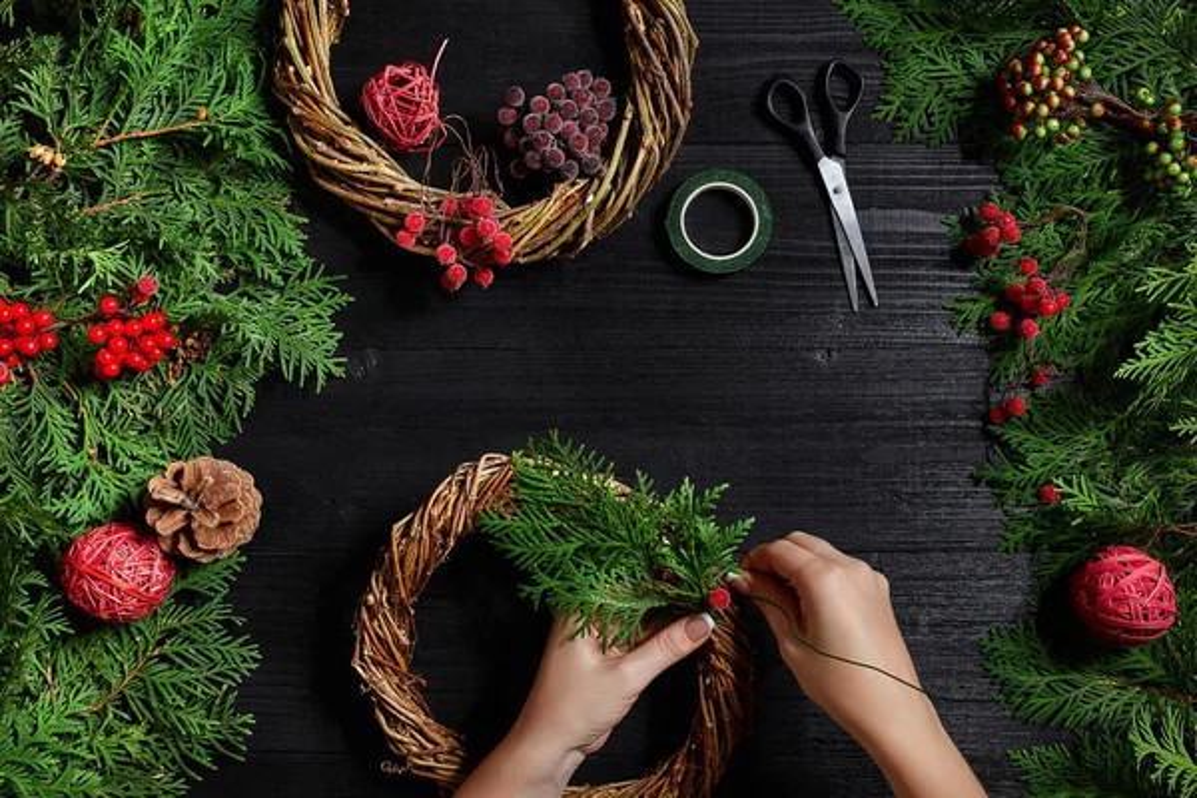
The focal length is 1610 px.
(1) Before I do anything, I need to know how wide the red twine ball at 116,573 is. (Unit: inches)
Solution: 2.8 inches
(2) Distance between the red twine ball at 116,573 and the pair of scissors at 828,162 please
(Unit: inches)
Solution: I get 22.2 inches.
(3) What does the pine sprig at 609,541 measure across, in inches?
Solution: Around 4.4 inches, I'd say.
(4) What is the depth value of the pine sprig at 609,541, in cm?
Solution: Somewhere near 105.6 centimetres.
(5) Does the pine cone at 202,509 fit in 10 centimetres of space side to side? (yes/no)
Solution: Yes
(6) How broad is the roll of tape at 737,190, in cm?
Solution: That'd be about 7.5 centimetres.
